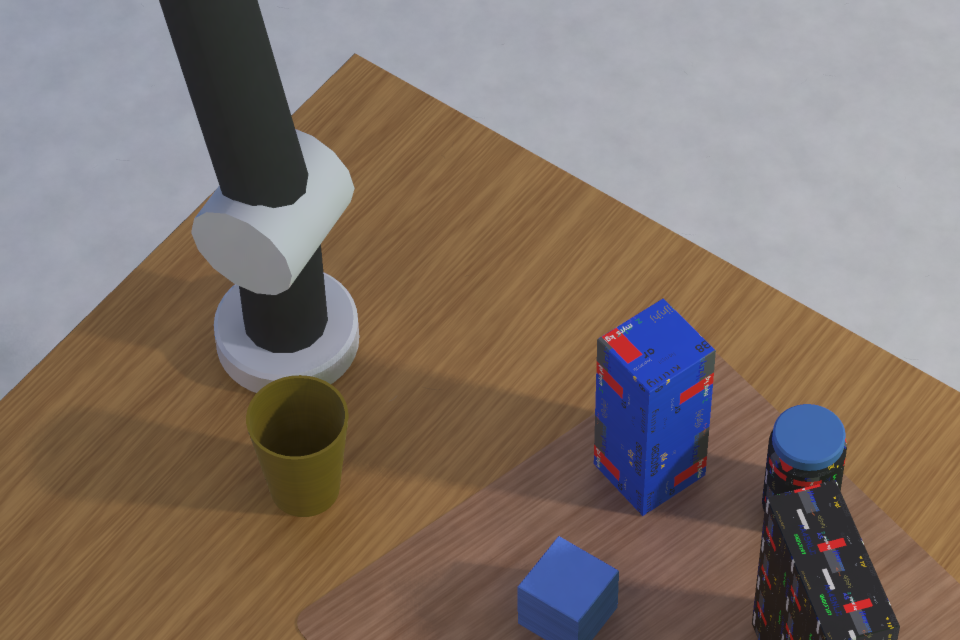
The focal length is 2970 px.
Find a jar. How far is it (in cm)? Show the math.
Pixel: (804, 450)
Opposite edges: (767, 455), (844, 463)
Size in pixels = √((844 − 767)² + (463 − 455)²) = 77 px
Physical size ≈ 6.8 cm
Depth = focal length × physical size ÷ size in pixels = 2970 × 6.8 ÷ 77 = 262.3 cm
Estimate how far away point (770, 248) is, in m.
3.70
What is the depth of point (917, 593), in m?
2.62
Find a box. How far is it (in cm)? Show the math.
Pixel: (653, 406)
Opposite edges: (595, 404), (710, 409)
Size in pixels = √((710 − 595)² + (409 − 404)²) = 115 px
Physical size ≈ 10.2 cm
Depth = focal length × physical size ÷ size in pixels = 2970 × 10.2 ÷ 115 = 263.4 cm
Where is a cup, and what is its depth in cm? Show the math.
Pixel: (299, 442)
Opposite edges: (297, 375), (297, 516)
Size in pixels = 516 − 375 = 141 px
Physical size ≈ 13.2 cm
Depth = focal length × physical size ÷ size in pixels = 2970 × 13.2 ÷ 141 = 278.0 cm
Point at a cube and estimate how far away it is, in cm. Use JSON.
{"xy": [567, 594], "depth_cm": 255.4}
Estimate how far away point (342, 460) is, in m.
2.65
